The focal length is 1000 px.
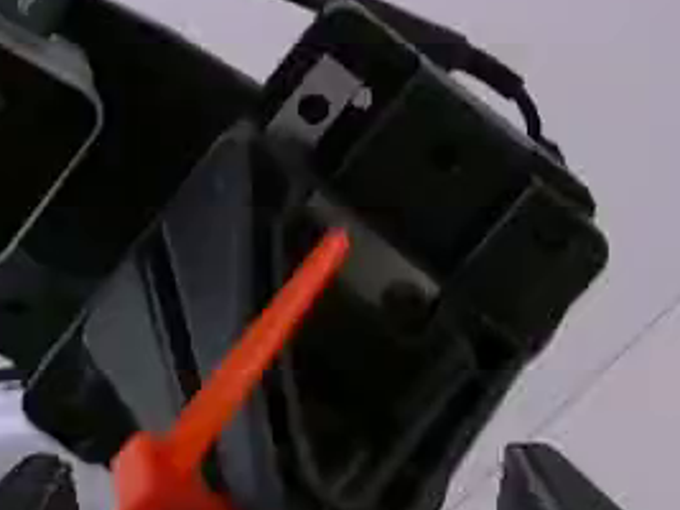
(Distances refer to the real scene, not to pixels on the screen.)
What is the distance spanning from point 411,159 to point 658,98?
0.714m

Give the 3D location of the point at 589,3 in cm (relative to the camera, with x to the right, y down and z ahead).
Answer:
(20.6, -20.7, 81.8)

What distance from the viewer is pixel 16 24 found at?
0.558 ft

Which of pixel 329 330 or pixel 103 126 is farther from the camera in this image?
pixel 103 126

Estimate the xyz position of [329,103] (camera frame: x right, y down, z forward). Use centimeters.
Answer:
(-0.2, -2.9, 18.6)

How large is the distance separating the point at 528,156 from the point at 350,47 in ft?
0.125

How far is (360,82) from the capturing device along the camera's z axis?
185 millimetres

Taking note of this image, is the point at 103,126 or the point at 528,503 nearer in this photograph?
the point at 528,503

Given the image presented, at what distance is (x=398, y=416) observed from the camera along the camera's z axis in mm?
164

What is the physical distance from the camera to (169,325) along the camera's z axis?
0.156 metres

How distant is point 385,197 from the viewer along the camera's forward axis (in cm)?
18.4

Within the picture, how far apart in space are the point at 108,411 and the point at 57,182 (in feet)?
0.148

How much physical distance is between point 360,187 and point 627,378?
709 millimetres

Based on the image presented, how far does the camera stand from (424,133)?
0.181 meters

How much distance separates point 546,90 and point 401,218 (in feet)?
2.222

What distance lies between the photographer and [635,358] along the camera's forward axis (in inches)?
33.87

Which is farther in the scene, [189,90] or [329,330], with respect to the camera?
[189,90]

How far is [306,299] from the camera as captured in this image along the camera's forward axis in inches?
5.49

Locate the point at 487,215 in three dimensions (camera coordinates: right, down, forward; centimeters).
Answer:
(2.7, -0.7, 18.5)

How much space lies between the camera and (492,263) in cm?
18.0

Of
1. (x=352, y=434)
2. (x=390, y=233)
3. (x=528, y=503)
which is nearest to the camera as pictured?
(x=528, y=503)

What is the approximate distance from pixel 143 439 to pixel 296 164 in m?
0.070

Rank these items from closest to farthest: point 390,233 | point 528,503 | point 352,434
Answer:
point 528,503 < point 352,434 < point 390,233
